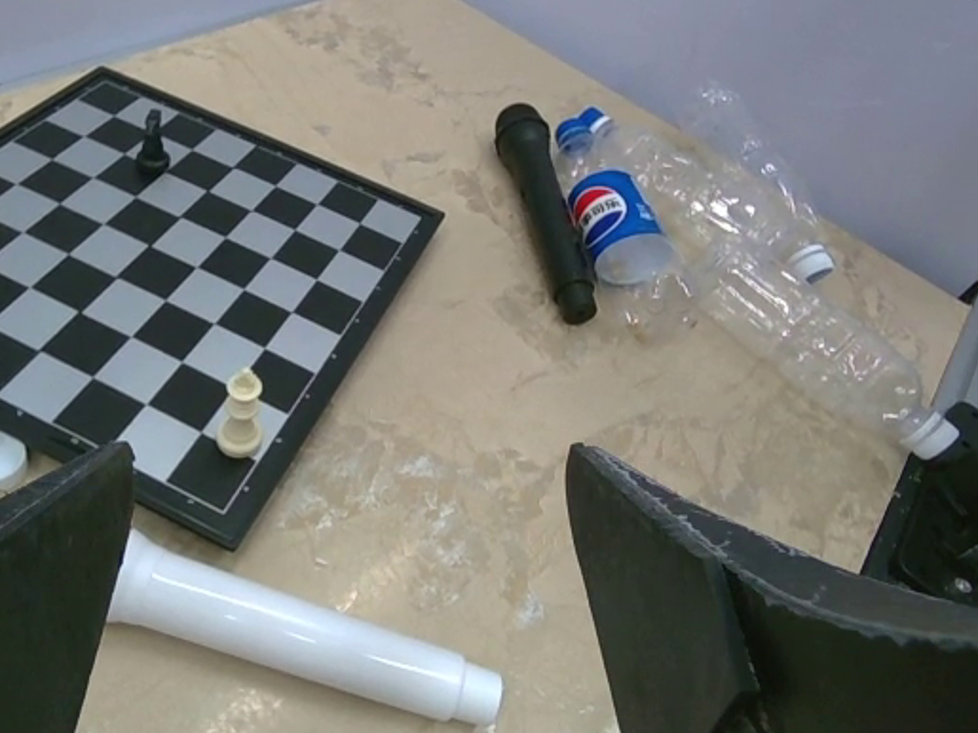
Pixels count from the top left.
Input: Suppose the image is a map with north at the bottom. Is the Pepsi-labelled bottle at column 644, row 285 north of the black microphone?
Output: yes
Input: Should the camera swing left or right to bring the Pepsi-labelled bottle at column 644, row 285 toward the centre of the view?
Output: right
